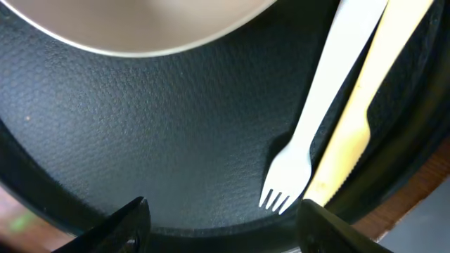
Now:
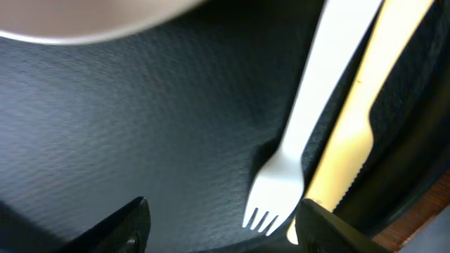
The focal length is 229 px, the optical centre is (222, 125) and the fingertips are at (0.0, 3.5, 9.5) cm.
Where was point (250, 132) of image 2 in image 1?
[267, 126]
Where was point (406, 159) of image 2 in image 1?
[396, 151]
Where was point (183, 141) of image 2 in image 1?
[210, 133]
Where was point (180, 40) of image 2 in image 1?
[212, 50]
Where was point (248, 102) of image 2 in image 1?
[266, 101]
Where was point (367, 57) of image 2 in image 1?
[366, 66]
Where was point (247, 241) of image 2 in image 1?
[263, 219]
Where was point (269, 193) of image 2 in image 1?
[282, 177]
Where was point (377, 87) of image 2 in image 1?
[373, 91]
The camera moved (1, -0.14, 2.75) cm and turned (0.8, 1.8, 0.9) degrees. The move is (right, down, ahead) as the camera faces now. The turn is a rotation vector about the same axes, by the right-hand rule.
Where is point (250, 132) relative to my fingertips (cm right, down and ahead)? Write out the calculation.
Match in image 1: (267, 126)
Lens distortion: small
Without the rotation = (267, 126) rotated by (-0.8, -1.8, -0.9) degrees = (260, 129)
Shift in x = 260 - 250 = 10 px
Pixels from centre = 260 - 222 = 38 px
Depth = (focal length * move right - pixels from centre * move ahead) / shift = (229 * 1 - 38 * 2.75) / 10 = (229 - 104.5) / 10 = 124.5 / 10 = 12.4 cm
Right of the camera = (x - centre x) * depth / focal length = (250 - 222) * 12.4 / 229 = 1.5 cm
Down from the camera = (y - centre y) * depth / focal length = (132 - 125) * 12.4 / 229 = 0.4 cm
From the fingertips = (right, down, depth) - fingertips = (1.5, 0.4, 12.4) - (0.0, 3.5, 9.5) = (1.5, -3.1, 2.9) cm
Is that point where the fingertips would close? no
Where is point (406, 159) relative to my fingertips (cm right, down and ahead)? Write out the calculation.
Match in image 1: (396, 151)
Lens distortion: small
Without the rotation = (396, 151) rotated by (-0.8, -1.8, -0.9) degrees = (386, 151)
Shift in x = 386 - 406 = -20 px
Pixels from centre = 386 - 222 = 164 px
Depth = (focal length * move right - pixels from centre * move ahead) / shift = (229 * 1 - 164 * 2.75) / (-20) = (229 - 451) / (-20) = -222 / (-20) = 11.1 cm
Right of the camera = (x - centre x) * depth / focal length = (406 - 222) * 11.1 / 229 = 8.9 cm
Down from the camera = (y - centre y) * depth / focal length = (159 - 125) * 11.1 / 229 = 1.6 cm
From the fingertips = (right, down, depth) - fingertips = (8.9, 1.6, 11.1) - (0.0, 3.5, 9.5) = (8.9, -1.9, 1.6) cm
Is that point where the fingertips would close? no
